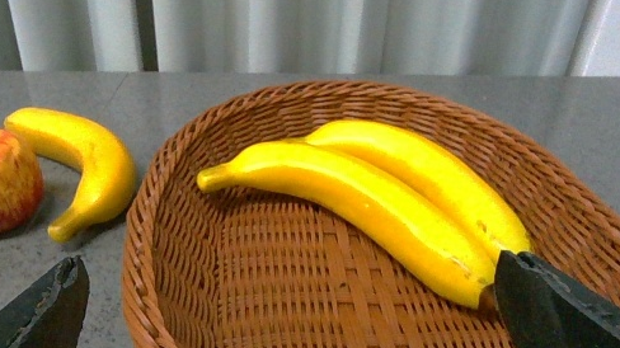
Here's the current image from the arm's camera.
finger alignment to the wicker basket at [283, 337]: Right by 0.7 inches, down by 6.0 inches
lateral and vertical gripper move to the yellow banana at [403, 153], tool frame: Right by 4.4 inches, down by 4.4 inches
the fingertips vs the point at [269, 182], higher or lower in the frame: Lower
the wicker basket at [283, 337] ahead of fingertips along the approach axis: 4.3 inches
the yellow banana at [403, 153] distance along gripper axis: 9.3 inches
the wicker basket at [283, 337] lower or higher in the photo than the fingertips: Lower
